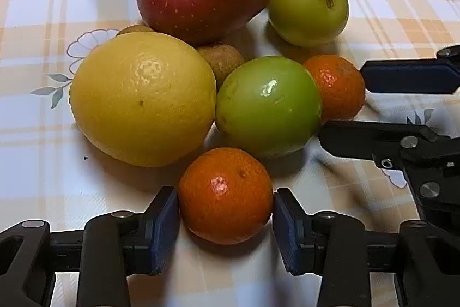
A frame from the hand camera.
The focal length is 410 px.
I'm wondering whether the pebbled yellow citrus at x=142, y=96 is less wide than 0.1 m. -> Yes
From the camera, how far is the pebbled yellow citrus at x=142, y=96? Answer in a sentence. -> In this image, the depth of the pebbled yellow citrus at x=142, y=96 is roughly 0.144 m.
